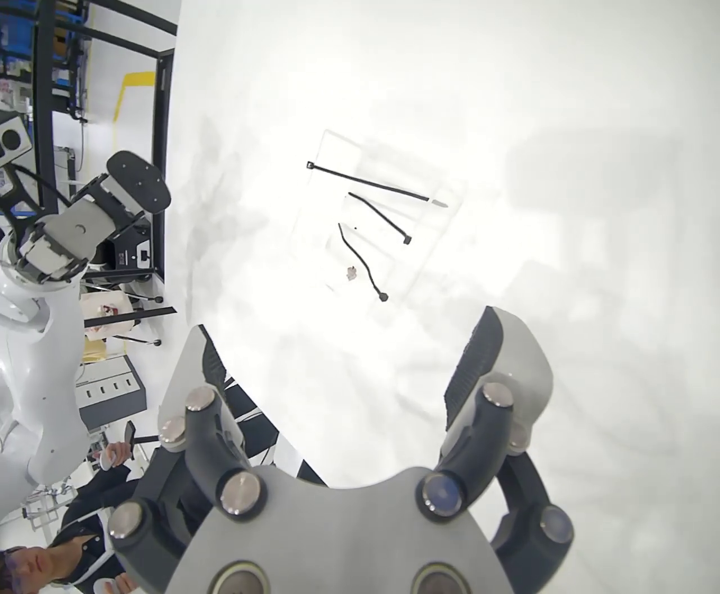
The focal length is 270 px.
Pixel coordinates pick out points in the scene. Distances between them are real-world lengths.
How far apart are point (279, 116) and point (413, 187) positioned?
171 millimetres

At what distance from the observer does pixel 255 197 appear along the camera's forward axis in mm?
306

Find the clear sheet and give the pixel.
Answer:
(427, 235)

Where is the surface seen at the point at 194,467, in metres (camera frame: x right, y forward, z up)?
(-0.038, 0.065, -0.041)

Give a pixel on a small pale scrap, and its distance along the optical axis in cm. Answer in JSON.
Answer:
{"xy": [352, 274], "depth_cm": 23.9}

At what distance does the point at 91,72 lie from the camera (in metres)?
2.660

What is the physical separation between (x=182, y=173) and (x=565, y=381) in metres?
0.516

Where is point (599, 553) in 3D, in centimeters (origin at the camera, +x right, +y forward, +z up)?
(15.3, 14.7, -15.5)

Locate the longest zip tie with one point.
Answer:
(370, 182)

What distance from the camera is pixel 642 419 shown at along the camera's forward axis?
0.428 feet

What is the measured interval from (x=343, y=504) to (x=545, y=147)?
18.7cm

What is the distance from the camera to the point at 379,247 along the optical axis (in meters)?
0.217

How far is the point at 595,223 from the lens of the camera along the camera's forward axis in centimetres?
13.3

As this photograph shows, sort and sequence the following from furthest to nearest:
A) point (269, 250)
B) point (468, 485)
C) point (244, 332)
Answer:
point (244, 332)
point (269, 250)
point (468, 485)

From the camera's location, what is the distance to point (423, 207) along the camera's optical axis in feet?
0.622

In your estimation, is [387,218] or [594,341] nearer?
[594,341]

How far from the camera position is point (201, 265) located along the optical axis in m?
0.410

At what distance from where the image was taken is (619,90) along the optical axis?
0.116 m

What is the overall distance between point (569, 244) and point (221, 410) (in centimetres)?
18.0
